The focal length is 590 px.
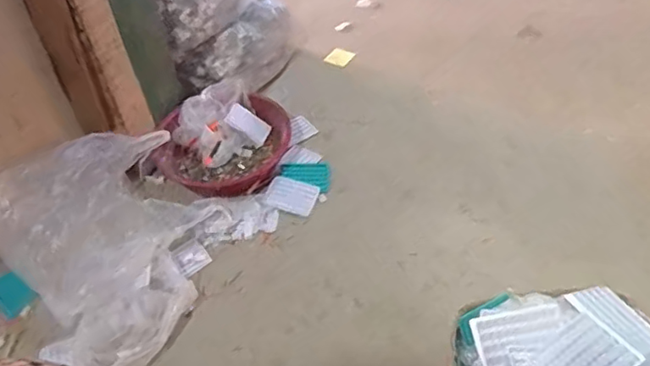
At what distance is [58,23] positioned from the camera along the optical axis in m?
1.336

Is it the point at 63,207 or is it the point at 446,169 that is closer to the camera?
the point at 63,207

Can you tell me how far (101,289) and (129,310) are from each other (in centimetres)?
8.1

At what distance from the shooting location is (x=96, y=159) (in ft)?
4.628

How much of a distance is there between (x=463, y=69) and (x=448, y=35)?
224 millimetres

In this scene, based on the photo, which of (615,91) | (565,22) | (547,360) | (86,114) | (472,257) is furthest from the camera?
(565,22)

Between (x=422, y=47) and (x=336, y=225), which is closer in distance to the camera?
(x=336, y=225)

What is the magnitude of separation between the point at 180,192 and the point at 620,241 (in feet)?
3.537

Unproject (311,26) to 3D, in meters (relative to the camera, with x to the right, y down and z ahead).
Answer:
(-0.049, -0.557, 2.109)

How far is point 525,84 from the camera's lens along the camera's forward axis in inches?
70.13

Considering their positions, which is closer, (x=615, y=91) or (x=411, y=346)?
(x=411, y=346)

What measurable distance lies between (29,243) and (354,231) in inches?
28.76

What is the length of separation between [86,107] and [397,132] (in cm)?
82.9

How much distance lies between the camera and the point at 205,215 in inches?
56.11

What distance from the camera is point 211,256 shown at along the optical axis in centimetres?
139.1

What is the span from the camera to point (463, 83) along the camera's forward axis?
1775 mm

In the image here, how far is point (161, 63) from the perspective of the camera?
1.575 m

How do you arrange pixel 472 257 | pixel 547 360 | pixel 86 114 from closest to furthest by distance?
pixel 547 360
pixel 472 257
pixel 86 114

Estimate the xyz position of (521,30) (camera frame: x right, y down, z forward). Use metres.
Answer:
(0.651, -0.507, 1.984)

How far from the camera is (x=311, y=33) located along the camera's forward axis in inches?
81.83

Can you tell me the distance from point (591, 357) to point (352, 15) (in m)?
1.597

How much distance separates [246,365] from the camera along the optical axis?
1.235m

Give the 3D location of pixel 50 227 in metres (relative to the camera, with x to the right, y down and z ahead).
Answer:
(-0.591, 0.096, 1.251)
